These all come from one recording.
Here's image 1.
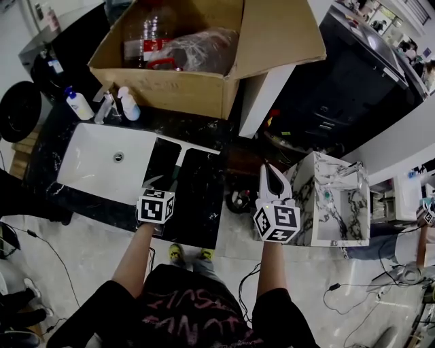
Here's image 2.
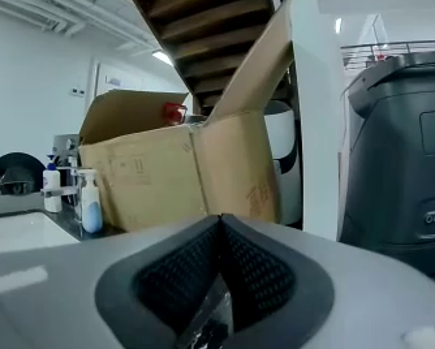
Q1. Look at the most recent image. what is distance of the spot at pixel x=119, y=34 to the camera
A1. 6.8 ft

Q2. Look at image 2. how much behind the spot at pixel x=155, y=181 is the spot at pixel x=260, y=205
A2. 0.5 ft

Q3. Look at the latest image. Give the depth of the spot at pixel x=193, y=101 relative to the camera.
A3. 8.2 ft

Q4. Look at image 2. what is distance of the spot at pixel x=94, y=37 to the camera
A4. 7.0 ft

